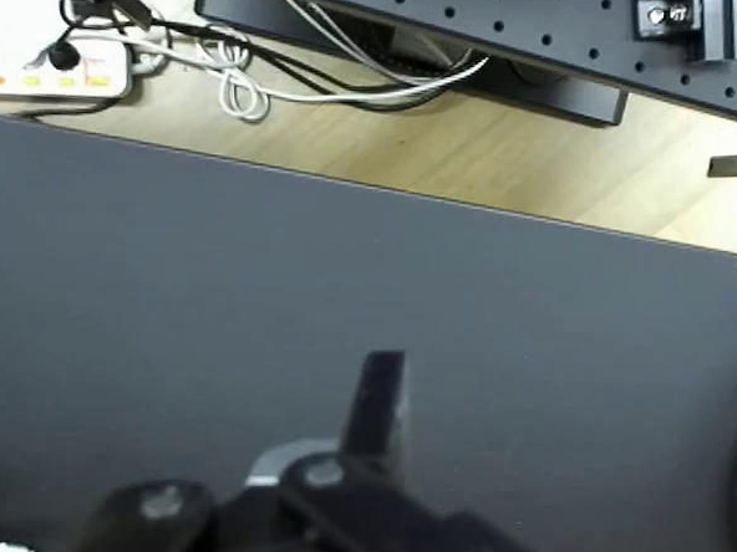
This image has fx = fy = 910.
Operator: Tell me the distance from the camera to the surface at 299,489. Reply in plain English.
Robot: Looking through the camera, the surface at 299,489 is about 11.4 cm away.
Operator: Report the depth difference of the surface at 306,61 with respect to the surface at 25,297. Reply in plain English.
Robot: How much farther the surface at 306,61 is than the surface at 25,297 from the camera: 74.4 cm.
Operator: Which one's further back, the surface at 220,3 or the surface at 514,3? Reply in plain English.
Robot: Between the surface at 220,3 and the surface at 514,3, the more distant from the lens is the surface at 220,3.
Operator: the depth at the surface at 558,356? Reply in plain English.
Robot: In camera coordinates, the surface at 558,356 has a depth of 56.9 cm.
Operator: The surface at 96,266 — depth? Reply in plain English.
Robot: The distance from the camera to the surface at 96,266 is 56.0 cm.
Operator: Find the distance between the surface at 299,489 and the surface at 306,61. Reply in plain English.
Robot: The distance of the surface at 299,489 from the surface at 306,61 is about 123.9 cm.
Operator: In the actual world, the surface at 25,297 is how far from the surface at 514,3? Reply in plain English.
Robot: The surface at 25,297 and the surface at 514,3 sit about 33.3 cm from each other.
